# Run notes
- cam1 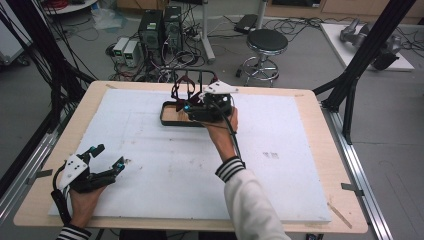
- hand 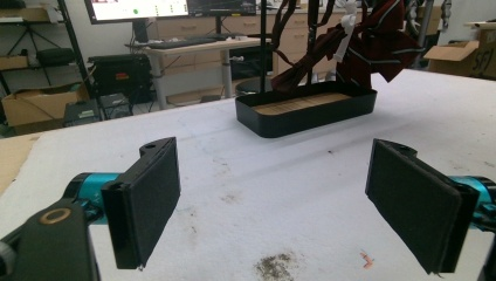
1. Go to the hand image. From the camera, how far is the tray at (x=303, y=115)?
~319 millimeters
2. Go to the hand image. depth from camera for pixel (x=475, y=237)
~168 millimeters
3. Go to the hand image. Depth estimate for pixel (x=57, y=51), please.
~2264 millimeters
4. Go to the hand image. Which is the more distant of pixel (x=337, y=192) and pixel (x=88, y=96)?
pixel (x=88, y=96)
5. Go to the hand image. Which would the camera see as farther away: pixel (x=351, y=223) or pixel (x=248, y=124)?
pixel (x=248, y=124)
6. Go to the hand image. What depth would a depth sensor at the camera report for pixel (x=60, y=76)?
~2488 millimeters
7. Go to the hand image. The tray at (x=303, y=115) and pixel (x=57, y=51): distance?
~2745 millimeters
